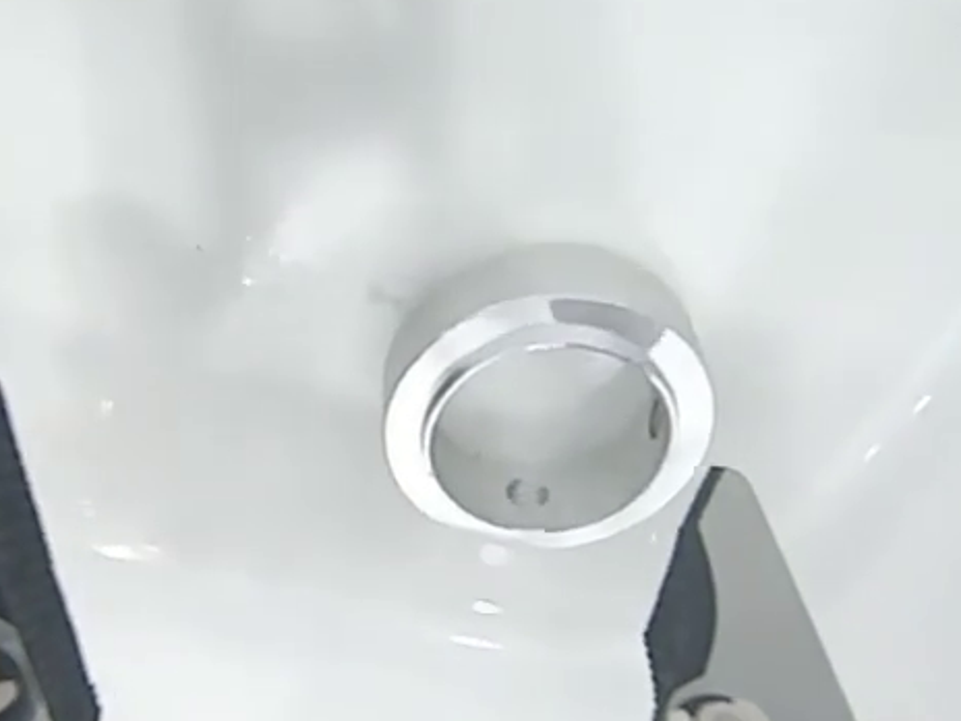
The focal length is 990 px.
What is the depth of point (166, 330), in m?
0.157
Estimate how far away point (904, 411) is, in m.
0.158
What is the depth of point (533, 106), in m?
0.130
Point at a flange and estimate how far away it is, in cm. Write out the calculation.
Pixel: (549, 386)
Edges: (386, 395), (711, 395)
Size in pixels = 711 − 386 = 325 px
Physical size ≈ 4.7 cm
Depth = focal length × physical size ÷ size in pixels = 990 × 4.7 ÷ 325 = 14.3 cm
